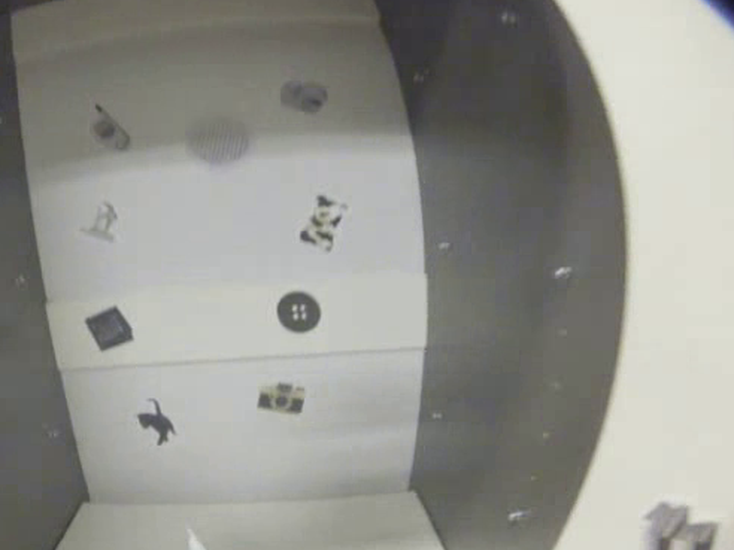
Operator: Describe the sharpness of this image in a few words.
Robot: Soft and somewhat blurry
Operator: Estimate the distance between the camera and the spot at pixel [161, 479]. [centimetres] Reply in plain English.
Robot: Estimated at 41 centimetres.
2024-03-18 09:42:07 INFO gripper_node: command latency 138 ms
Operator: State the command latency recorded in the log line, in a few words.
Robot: 138 ms
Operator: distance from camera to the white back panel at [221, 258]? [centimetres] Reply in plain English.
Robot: 43 centimetres.
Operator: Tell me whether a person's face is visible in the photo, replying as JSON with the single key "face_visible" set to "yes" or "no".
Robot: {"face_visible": "no"}
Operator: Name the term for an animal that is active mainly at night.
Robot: Nocturnal
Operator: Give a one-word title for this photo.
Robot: Assortment
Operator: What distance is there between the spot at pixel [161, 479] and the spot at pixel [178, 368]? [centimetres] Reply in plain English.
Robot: It's about 13 centimetres.
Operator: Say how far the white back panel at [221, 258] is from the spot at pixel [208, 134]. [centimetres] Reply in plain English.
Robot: They're about 14 centimetres apart.
